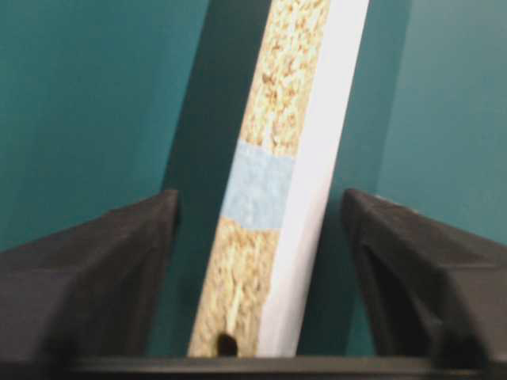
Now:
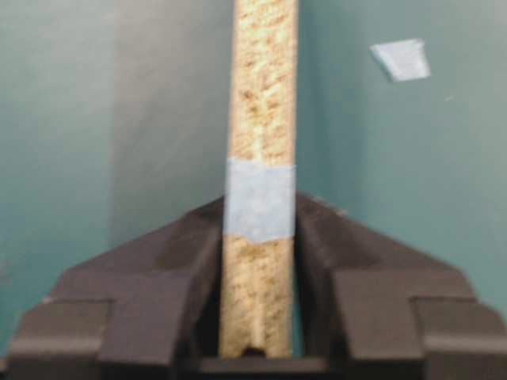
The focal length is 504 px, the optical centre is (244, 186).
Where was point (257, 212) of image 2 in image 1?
moved
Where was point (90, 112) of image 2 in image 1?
out of view
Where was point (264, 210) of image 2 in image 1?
moved
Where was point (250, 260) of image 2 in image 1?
moved
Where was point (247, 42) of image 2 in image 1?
moved
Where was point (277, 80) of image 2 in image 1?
moved
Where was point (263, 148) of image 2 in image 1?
moved
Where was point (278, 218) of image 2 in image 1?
moved
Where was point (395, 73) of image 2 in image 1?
out of view
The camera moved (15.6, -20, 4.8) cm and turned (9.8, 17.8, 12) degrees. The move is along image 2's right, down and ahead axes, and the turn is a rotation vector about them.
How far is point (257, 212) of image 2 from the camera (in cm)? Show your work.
In image 1: it moved, so can't triangulate
Depth by eye ~ 11.5 cm
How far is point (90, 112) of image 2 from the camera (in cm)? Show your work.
In image 1: out of view, so can't triangulate
Depth by eye ~ 19.5 cm
